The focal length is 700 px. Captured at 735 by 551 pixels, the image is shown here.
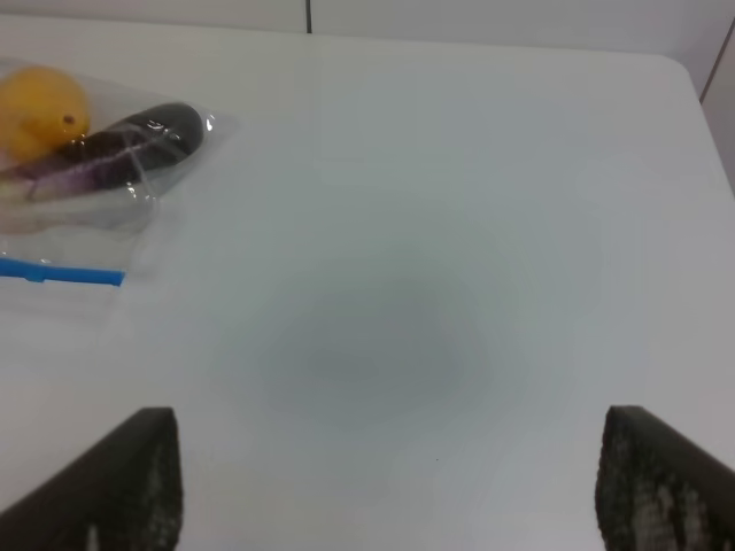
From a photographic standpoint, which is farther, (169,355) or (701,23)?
(701,23)

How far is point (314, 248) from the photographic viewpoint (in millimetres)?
509

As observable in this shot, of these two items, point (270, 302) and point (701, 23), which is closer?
point (270, 302)

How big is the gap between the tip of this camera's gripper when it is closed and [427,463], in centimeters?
29.5

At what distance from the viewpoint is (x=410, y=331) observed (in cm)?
46.4

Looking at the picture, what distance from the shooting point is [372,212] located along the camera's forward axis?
0.535 m

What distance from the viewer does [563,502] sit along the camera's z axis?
15.40 inches

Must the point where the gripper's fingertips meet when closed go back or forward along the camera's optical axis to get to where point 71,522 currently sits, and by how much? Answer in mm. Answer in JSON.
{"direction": "back", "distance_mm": 37}

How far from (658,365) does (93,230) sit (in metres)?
0.402

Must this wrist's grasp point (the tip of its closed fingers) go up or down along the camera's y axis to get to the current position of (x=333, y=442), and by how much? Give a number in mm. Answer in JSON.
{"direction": "down", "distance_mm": 67}

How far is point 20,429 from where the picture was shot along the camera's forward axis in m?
0.412

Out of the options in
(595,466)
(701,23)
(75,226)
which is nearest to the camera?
(595,466)

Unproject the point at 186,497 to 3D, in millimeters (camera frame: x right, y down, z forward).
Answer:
(-100, 121, 386)

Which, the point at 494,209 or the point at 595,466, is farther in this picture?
the point at 494,209

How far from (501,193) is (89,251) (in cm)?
31.3

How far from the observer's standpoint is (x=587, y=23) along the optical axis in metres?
0.685

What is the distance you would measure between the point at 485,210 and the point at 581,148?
0.121 metres

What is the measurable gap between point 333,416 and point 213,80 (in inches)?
14.30

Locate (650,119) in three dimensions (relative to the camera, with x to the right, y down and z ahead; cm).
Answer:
(25.0, -13.9, 62.8)

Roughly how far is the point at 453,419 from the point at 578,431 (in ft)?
0.245

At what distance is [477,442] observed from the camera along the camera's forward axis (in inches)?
16.24

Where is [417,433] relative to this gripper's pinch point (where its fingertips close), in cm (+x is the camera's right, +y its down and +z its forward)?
(2.6, 6.3, 29.5)

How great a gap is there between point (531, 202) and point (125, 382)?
325mm

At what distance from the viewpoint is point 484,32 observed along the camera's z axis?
27.48 inches

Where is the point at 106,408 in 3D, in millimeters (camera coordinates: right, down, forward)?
(-158, 79, 422)

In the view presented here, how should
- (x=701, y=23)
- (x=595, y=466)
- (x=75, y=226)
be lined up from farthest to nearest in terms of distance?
(x=701, y=23) > (x=75, y=226) > (x=595, y=466)

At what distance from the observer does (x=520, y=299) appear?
1.593 ft
